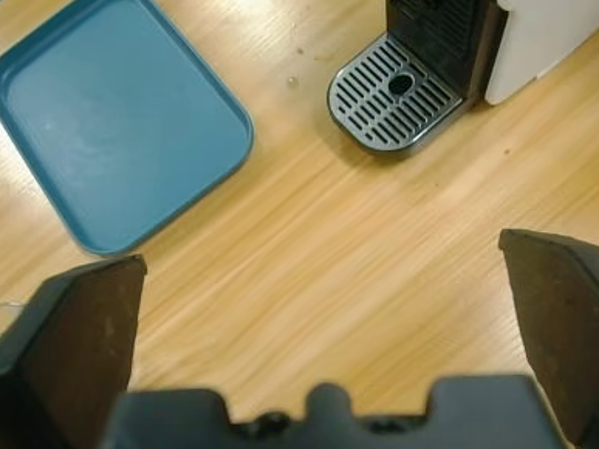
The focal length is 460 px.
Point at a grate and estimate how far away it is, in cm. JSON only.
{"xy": [387, 102], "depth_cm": 33.5}
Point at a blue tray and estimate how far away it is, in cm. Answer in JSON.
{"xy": [123, 123], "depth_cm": 39.1}
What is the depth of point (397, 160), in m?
0.351
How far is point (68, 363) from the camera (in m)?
0.087
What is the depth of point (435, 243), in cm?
33.3
